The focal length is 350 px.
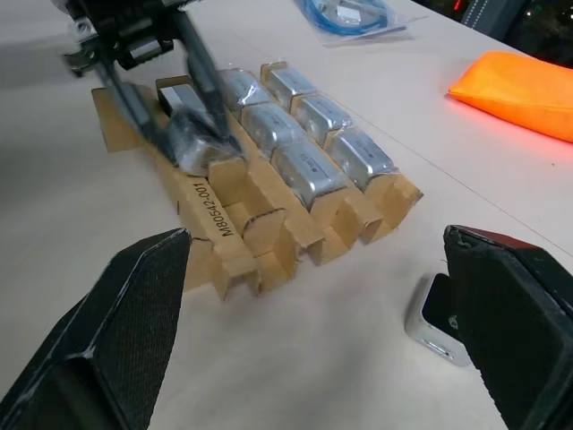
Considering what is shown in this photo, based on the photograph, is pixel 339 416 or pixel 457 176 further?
pixel 457 176

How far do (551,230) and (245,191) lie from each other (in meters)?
0.262

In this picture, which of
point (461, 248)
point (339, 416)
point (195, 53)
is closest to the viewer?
point (461, 248)

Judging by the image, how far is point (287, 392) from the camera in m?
0.182

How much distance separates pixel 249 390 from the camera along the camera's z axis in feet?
0.588

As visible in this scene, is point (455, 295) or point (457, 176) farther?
point (457, 176)

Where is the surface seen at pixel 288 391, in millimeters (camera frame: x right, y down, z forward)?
(3, 94, 182)

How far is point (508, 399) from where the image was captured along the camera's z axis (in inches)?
2.74

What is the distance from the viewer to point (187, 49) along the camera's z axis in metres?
0.217

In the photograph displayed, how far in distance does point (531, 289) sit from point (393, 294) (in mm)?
175

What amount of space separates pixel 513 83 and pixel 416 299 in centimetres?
30.1

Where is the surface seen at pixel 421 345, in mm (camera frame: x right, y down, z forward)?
(84, 81, 212)

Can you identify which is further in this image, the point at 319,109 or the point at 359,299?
the point at 319,109

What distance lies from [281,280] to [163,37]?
0.172m

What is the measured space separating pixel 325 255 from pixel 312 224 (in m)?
0.032

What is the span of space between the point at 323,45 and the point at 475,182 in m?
0.265

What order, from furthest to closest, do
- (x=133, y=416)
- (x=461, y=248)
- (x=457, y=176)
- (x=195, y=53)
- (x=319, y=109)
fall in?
(x=457, y=176) → (x=319, y=109) → (x=195, y=53) → (x=461, y=248) → (x=133, y=416)

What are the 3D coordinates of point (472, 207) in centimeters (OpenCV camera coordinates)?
(16.3, -0.3, 30.0)

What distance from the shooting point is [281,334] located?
0.202m

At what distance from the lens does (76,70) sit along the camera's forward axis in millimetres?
208

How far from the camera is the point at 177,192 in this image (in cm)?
22.0

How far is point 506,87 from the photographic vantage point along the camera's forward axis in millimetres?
387

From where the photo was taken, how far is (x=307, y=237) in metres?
0.204
